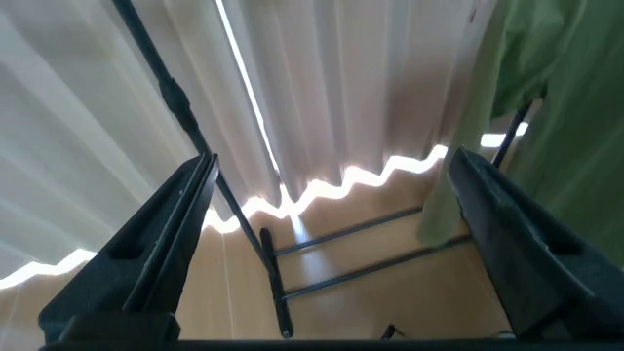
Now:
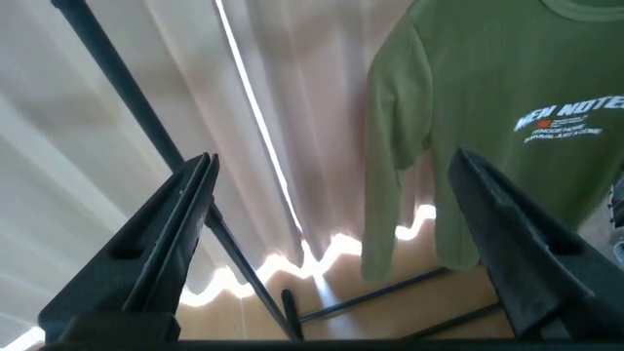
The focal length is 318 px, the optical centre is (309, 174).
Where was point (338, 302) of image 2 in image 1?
[312, 239]
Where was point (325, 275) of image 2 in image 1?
[300, 215]
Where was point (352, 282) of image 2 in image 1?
[325, 221]
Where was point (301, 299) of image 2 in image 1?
[278, 236]
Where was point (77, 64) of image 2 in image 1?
out of view
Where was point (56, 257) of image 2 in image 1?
[55, 186]
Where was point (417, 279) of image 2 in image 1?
[384, 223]
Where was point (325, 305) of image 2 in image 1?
[299, 241]
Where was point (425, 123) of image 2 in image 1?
moved
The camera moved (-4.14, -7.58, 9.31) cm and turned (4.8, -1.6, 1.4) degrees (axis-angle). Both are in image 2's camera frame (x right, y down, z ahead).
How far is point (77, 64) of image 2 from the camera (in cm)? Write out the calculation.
In image 1: out of view, so can't triangulate
Depth ≈ 42.4 cm
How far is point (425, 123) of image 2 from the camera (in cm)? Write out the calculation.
In image 1: it moved, so can't triangulate
Depth ≈ 33.4 cm
